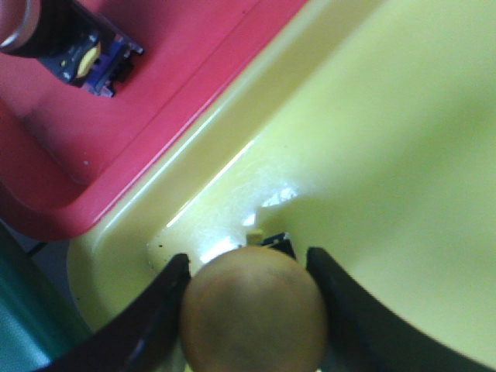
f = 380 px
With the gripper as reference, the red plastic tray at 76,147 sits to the left.
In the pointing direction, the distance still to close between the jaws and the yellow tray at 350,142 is 7 cm.
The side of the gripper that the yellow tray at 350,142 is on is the right.
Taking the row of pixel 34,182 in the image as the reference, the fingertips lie below it.
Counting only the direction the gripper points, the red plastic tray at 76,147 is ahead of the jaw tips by 9 cm.
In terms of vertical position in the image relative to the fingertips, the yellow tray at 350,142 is further up.
